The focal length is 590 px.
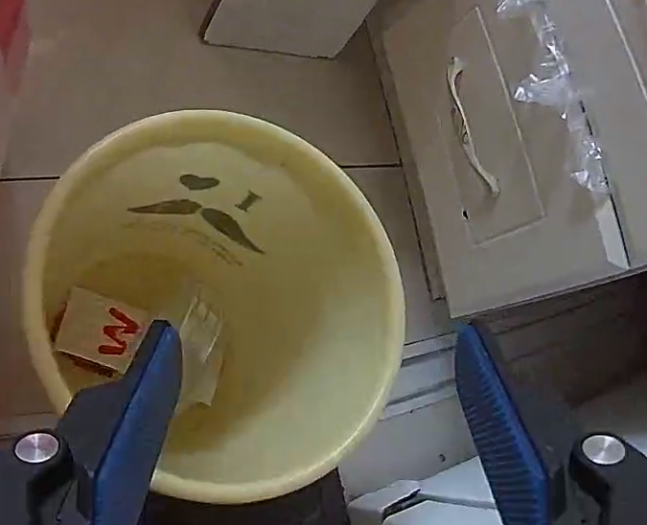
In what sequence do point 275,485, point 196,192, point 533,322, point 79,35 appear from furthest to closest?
point 533,322 > point 79,35 > point 196,192 > point 275,485

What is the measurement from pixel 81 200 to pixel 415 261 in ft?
1.491

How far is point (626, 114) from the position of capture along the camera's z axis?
39.2 cm

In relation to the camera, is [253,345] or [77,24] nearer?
[253,345]

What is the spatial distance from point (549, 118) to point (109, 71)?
43.1 centimetres

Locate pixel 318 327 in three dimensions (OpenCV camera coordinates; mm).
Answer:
(-3, 46, 415)

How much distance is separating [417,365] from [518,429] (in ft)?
1.955

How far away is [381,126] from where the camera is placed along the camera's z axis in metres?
0.713

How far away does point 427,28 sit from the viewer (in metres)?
0.568

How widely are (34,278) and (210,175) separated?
161mm

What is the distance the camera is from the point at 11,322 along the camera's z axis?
47.3 centimetres

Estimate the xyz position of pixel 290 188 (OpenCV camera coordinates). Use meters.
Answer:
(-0.021, -0.048, 0.383)

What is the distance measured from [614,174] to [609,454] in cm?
39.2

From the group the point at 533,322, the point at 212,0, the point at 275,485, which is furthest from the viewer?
the point at 533,322

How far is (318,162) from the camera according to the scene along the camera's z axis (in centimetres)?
35.2

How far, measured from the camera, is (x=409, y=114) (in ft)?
2.006

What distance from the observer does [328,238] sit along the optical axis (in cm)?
39.0

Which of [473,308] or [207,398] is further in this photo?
[473,308]

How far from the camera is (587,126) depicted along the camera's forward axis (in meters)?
0.423

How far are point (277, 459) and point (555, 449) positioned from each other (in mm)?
274

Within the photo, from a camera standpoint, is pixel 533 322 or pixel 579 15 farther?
pixel 533 322

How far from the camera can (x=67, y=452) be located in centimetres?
7.7

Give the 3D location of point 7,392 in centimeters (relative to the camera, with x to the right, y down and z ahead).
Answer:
(-27.4, 12.1, 45.6)
